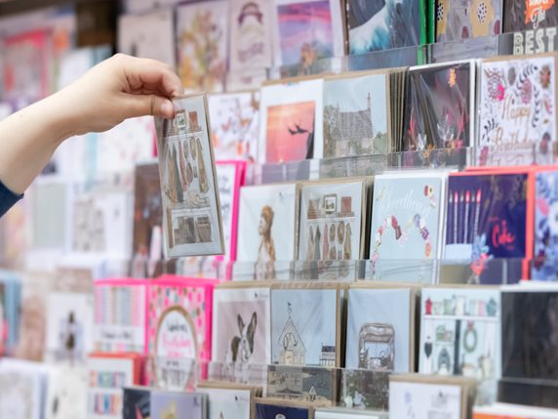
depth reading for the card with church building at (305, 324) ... 7 feet
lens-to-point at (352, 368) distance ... 7 feet
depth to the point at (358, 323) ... 7 feet
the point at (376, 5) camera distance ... 7 feet
